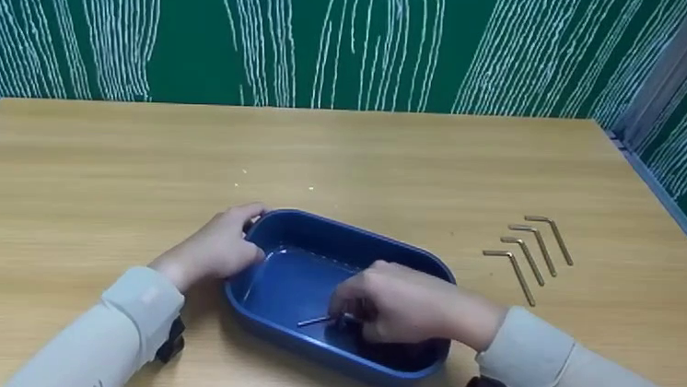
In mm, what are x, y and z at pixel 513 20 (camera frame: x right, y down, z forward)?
(266, -277, 822)

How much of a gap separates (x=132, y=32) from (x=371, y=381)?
2.080ft

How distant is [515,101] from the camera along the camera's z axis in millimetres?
946

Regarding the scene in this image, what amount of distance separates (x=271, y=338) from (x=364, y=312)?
11.1cm

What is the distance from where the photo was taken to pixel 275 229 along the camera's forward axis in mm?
616

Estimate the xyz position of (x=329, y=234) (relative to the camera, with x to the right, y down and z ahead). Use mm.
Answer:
(-19, 50, 613)

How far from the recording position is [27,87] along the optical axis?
0.798 meters

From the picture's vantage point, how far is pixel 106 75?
0.803 meters

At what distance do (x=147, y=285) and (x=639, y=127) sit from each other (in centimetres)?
91.1

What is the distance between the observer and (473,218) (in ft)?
2.471

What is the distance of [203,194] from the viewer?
27.51 inches

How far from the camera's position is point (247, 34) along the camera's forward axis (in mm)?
777

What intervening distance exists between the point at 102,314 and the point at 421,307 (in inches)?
11.66

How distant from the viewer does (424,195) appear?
76.9 centimetres

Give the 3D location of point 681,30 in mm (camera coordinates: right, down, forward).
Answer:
(533, -263, 873)

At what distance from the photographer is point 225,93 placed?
856 mm
